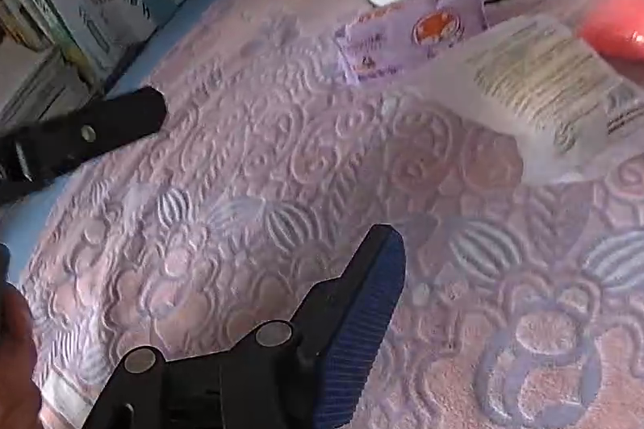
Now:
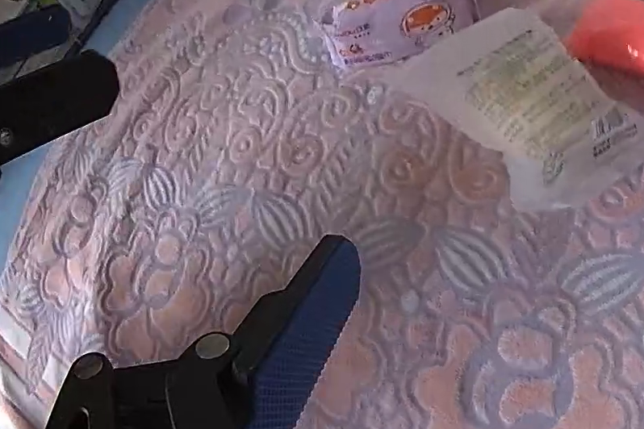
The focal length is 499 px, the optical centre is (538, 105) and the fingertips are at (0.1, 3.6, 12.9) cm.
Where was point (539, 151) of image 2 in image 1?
[549, 122]
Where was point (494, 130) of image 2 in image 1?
[502, 109]
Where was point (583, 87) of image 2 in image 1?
[590, 64]
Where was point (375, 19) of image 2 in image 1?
[386, 31]
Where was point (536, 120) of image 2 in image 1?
[544, 93]
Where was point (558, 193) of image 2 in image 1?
[573, 164]
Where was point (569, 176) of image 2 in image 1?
[582, 148]
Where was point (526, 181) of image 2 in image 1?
[538, 157]
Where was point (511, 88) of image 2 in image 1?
[517, 68]
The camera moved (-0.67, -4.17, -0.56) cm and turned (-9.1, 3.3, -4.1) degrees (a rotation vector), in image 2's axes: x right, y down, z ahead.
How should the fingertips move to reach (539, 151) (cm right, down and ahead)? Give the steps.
In image 1: (549, 122)
Lens distortion: small
Without the rotation = (549, 122) rotated by (9.1, -3.3, 4.1) degrees = (522, 42)
Shift in y = 42 − 151 = -109 px
Pixels from centre = 42 − 105 = -63 px
Depth = (focal length × move down − pixels from centre × move ahead) ÷ shift = (499 × (-4.17) − (-63) × (-0.56)) ÷ (-109) = (-2080.83 − 35.28) ÷ (-109) = -2116.11 ÷ (-109) = 19.4 cm
Right of the camera = (x − centre x) × depth ÷ focal length = (539 − 538) × 19.4 ÷ 499 = 0.0 cm
Down from the camera = (y − centre y) × depth ÷ focal length = (151 − 105) × 19.4 ÷ 499 = 1.8 cm
From the fingertips = (right, down, depth) − fingertips = (0.0, 1.8, 19.4) − (0.1, 3.6, 12.9) = (-0.1, -1.8, 6.5) cm
Is that point where the fingertips would close? no
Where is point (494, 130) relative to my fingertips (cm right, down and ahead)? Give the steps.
In image 1: (502, 109)
Lens distortion: small
Without the rotation = (502, 109) rotated by (9.1, -3.3, 4.1) degrees = (475, 25)
Shift in y = 25 − 130 = -105 px
Pixels from centre = 25 − 105 = -80 px
Depth = (focal length × move down − pixels from centre × move ahead) ÷ shift = (499 × (-4.17) − (-80) × (-0.56)) ÷ (-105) = (-2080.83 − 44.8) ÷ (-105) = -2125.63 ÷ (-105) = 20.2 cm
Right of the camera = (x − centre x) × depth ÷ focal length = (494 − 538) × 20.2 ÷ 499 = -1.8 cm
Down from the camera = (y − centre y) × depth ÷ focal length = (130 − 105) × 20.2 ÷ 499 = 1.0 cm
From the fingertips = (right, down, depth) − fingertips = (-1.8, 1.0, 20.2) − (0.1, 3.6, 12.9) = (-1.9, -2.6, 7.3) cm
Is that point where the fingertips would close? no
